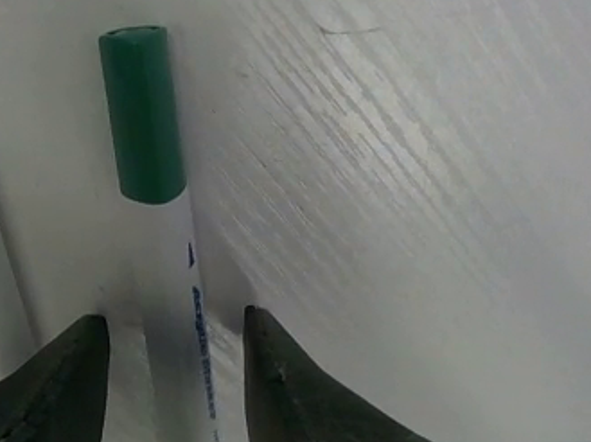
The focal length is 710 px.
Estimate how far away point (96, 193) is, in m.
0.14
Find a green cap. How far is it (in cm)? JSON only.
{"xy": [133, 53], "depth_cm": 11.5}
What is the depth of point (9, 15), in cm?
12.4
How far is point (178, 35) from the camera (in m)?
0.13
